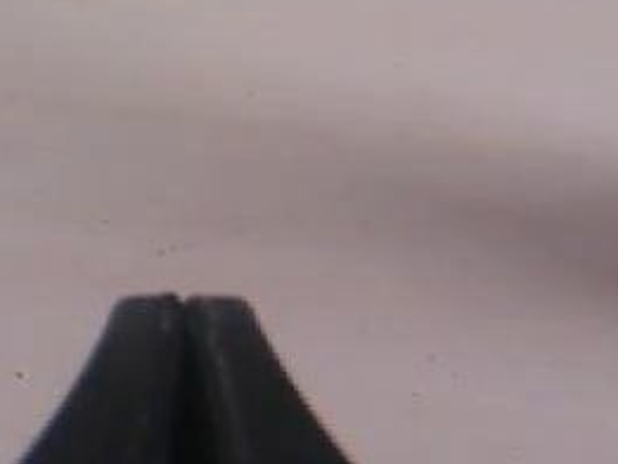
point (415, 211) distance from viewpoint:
41.1 cm
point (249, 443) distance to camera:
9.0 cm
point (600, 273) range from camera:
40.3 cm
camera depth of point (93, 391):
9.5 cm
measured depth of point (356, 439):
33.6 cm
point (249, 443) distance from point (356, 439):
25.0 cm
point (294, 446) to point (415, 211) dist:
32.4 cm
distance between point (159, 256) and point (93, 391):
27.9 cm
